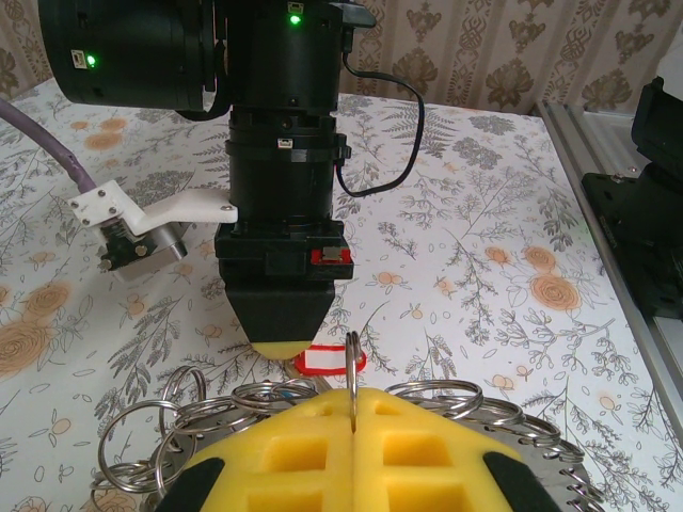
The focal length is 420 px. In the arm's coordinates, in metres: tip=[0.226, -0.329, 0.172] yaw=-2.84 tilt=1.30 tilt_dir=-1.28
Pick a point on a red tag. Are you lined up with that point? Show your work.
Red tag: at (323, 360)
Spot straight below the gripper: below the image
Error right in the image ≈ -0.012 m
Error up in the image ≈ 0.117 m
Image right, in the arm's axes = (cos(yaw), sin(yaw)) = (cos(-2.84), sin(-2.84)) = (-0.955, -0.297)
Image up, in the arm's axes = (-sin(yaw), cos(yaw)) = (0.297, -0.955)
Move = error right × image right + error up × image up = -0.012 × (-0.955, -0.297) + 0.117 × (0.297, -0.955) = (0.046, -0.108) m
New position = tip + move = (0.226, -0.329) + (0.046, -0.108) = (0.272, -0.437) m
Distance to move = √(0.046² + (-0.108)²) = 0.117 m
Lined up (within 0.02 m)? 0.117 ≥ 0.02, so no
